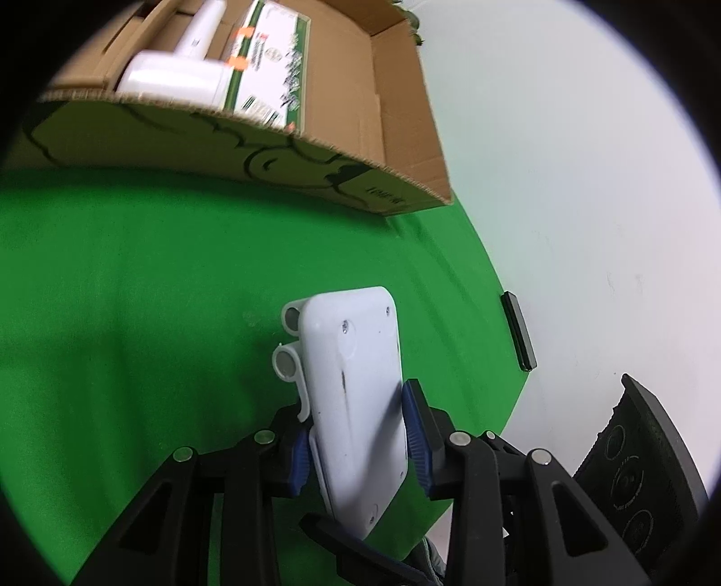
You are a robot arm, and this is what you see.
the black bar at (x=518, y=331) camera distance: 19.0 inches
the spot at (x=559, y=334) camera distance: 19.7 inches
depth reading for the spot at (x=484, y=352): 13.5 inches
